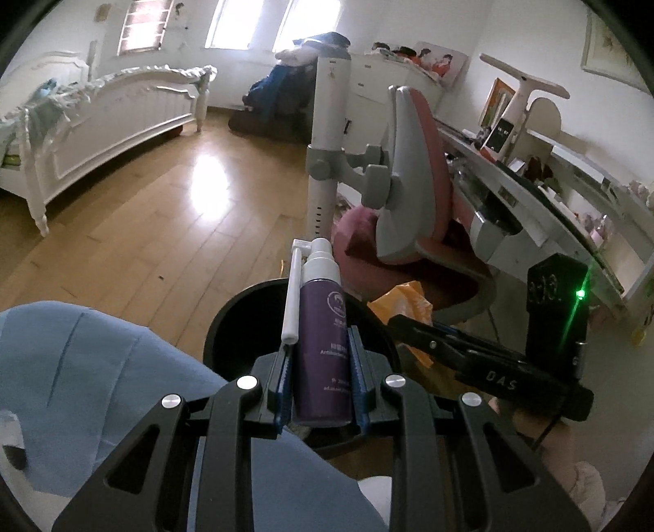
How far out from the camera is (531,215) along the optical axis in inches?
8.56

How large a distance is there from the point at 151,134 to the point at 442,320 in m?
2.15

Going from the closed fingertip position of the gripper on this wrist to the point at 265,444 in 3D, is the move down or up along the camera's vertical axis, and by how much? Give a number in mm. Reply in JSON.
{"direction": "down", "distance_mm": 80}

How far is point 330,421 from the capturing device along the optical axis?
0.08 m

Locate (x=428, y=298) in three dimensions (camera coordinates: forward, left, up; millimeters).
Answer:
(540, -245, -59)

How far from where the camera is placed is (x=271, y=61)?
2120 millimetres

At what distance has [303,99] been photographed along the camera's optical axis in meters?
2.07

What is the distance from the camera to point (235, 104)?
2.56m

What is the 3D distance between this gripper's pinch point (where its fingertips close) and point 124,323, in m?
0.17

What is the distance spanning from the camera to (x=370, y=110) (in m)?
1.76

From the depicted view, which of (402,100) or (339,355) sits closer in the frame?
(339,355)

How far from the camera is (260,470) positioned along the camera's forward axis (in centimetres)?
12.4

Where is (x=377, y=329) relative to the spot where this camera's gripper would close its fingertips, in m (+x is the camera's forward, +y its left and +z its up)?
(0.266, -0.091, -0.056)

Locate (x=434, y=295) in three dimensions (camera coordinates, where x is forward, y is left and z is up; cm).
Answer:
(53.7, -25.9, -5.0)

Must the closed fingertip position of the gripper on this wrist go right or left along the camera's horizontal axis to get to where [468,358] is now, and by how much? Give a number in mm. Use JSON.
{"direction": "right", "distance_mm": 86}

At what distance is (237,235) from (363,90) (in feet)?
5.45

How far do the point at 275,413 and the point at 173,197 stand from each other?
1.47 metres

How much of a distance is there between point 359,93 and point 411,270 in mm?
1932

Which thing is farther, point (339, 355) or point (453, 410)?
point (339, 355)

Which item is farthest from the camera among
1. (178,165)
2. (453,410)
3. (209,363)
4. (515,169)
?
(178,165)

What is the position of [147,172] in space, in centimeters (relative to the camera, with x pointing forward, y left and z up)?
(129.8, 117.1, 67.7)

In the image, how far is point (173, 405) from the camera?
0.201 ft

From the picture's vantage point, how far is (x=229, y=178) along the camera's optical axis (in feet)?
4.86

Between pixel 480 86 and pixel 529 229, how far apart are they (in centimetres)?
196.2

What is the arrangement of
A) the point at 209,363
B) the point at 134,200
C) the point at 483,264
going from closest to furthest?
the point at 209,363 → the point at 483,264 → the point at 134,200

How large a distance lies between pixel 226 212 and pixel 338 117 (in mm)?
908

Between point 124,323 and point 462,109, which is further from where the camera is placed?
point 462,109
